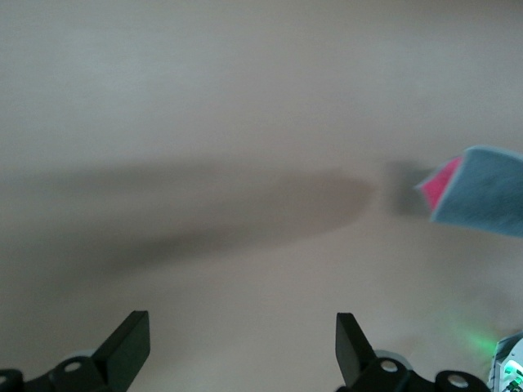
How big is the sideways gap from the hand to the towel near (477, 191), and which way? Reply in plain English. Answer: Around 30.0 cm to the right.
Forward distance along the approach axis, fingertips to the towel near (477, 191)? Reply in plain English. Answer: 26.8 cm from the fingertips.
